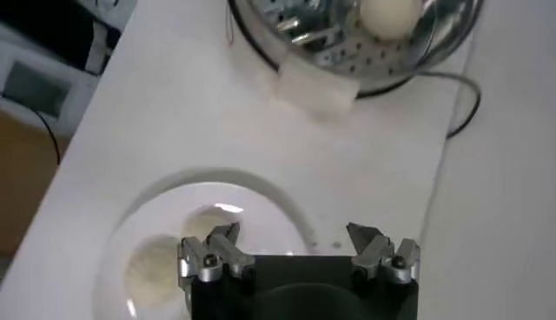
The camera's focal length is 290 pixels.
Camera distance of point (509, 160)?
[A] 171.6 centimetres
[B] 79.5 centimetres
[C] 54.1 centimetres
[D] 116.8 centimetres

C

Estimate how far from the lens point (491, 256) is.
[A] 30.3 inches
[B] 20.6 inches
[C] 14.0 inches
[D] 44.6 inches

B

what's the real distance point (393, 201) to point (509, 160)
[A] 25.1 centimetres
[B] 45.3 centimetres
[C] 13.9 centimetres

A

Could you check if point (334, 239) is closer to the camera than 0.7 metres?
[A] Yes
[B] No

A

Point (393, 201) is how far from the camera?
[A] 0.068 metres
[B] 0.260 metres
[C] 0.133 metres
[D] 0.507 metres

D

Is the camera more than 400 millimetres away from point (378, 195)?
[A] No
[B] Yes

B

